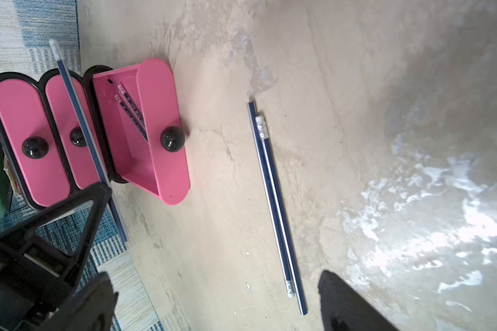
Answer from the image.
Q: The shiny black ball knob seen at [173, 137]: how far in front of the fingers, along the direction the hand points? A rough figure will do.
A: The shiny black ball knob seen at [173, 137] is 20 cm ahead.
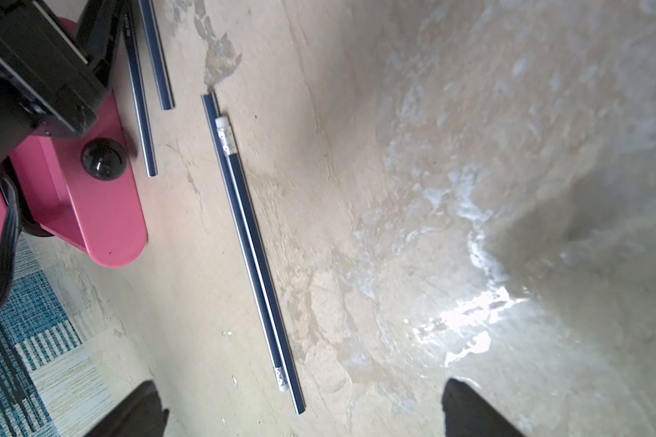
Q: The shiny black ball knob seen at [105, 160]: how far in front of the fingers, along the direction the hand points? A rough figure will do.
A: The shiny black ball knob seen at [105, 160] is 17 cm ahead.
